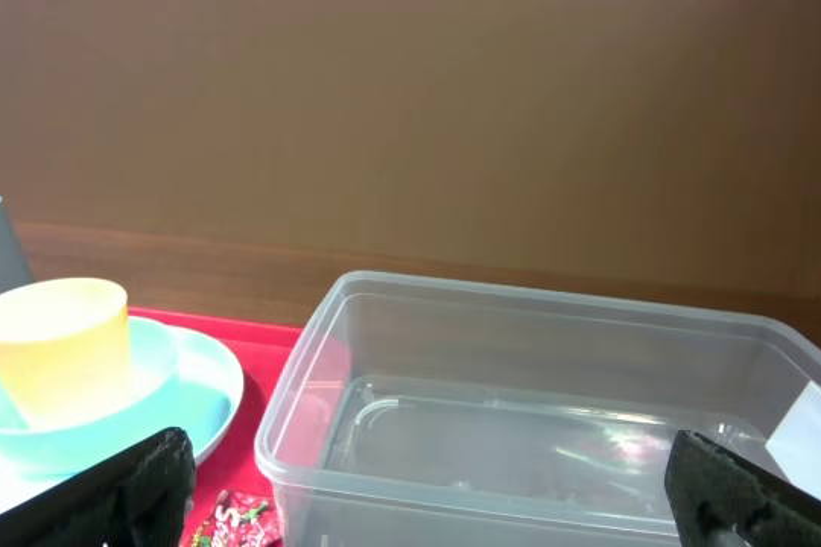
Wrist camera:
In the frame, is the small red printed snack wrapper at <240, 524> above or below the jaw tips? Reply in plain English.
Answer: In the frame, the small red printed snack wrapper at <240, 524> is below the jaw tips.
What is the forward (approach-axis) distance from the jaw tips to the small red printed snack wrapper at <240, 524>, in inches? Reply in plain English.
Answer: Only counting the approach direction, the small red printed snack wrapper at <240, 524> is forward of the fingertip plane by 4.3 in.
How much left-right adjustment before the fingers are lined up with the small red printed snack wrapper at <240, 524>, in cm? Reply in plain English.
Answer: The left/right displacement of the small red printed snack wrapper at <240, 524> relative to the tool tip is 10.2 cm to the left.
